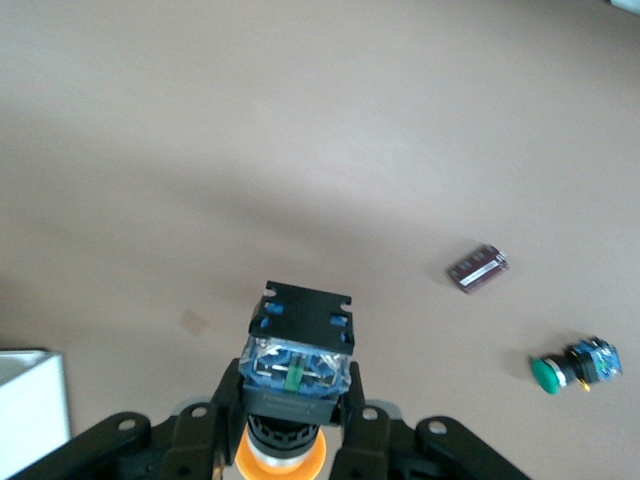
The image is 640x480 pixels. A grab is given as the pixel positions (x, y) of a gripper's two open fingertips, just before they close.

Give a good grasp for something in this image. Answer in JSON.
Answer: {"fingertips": [[462, 248], [492, 291]]}

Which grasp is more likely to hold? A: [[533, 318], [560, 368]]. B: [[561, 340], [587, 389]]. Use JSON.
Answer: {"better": "B", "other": "finger_hits_object"}

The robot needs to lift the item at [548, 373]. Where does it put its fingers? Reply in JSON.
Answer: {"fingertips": [[565, 340], [579, 390]]}

